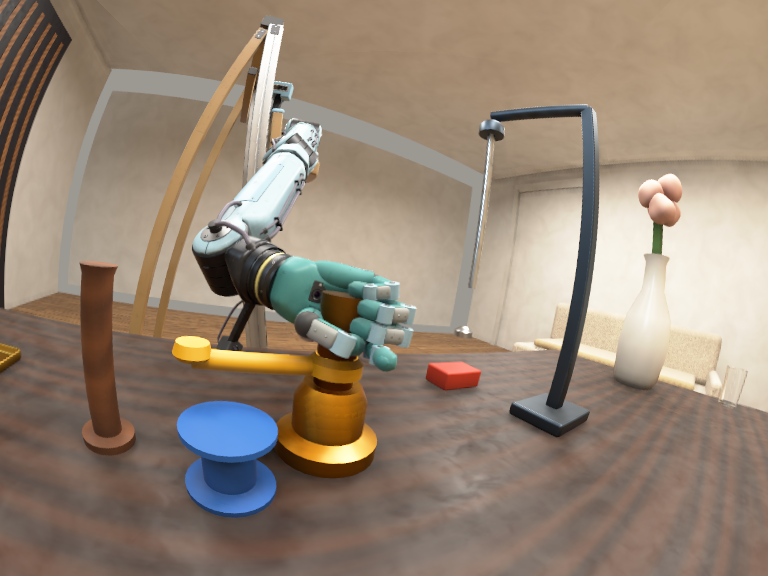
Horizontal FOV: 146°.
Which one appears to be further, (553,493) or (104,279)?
(553,493)

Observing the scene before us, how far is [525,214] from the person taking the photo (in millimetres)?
4884

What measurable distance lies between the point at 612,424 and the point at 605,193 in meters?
4.608

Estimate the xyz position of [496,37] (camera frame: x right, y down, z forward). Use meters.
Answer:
(1.004, -2.236, 1.900)

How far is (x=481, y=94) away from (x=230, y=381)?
3735 millimetres

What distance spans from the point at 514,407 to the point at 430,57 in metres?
3.253

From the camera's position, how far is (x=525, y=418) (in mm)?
394

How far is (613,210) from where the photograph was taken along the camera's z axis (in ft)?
11.196

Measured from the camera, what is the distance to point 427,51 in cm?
233.8

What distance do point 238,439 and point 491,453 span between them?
27.9cm

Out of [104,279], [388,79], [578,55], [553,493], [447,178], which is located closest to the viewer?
[104,279]

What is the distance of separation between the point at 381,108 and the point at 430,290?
375.2cm

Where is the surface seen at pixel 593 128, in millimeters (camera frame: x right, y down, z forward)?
(353, -269, 372)

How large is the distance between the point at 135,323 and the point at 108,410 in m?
0.659

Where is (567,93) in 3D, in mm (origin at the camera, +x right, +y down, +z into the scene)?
(1973, -2091, 2341)

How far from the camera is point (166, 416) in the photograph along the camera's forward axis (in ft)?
0.790

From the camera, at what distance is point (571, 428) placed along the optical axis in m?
0.361

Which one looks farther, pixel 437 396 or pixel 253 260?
pixel 437 396

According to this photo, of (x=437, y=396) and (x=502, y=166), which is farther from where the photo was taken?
(x=502, y=166)

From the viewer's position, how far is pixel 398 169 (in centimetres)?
552.1

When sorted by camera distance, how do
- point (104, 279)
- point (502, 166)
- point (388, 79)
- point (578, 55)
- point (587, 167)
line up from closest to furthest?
point (104, 279) < point (587, 167) < point (578, 55) < point (388, 79) < point (502, 166)

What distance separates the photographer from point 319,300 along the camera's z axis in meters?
0.284

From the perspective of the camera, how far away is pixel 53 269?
222.1cm
